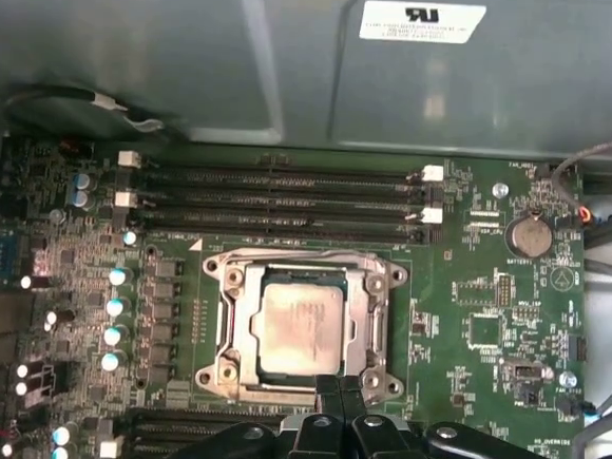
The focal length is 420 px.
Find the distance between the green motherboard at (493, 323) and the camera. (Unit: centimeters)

20.9

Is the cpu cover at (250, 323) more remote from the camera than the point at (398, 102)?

Yes

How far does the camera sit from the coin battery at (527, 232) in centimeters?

20.7

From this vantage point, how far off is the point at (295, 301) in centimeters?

20.2

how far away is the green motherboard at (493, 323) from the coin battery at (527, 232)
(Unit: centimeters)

4.9

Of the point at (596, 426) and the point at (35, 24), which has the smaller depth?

point at (35, 24)

